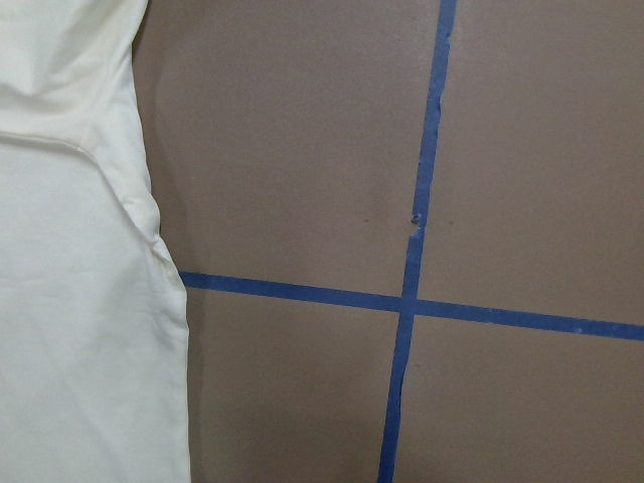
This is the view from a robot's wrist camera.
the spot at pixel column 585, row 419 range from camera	30.4 centimetres
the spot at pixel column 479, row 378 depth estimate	30.3 centimetres
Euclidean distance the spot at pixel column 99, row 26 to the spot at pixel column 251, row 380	25.0 centimetres
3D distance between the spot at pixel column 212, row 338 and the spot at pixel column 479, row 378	17.6 centimetres
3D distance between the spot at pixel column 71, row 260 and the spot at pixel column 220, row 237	9.7 centimetres
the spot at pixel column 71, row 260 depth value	30.1 centimetres
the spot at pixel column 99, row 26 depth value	29.9 centimetres
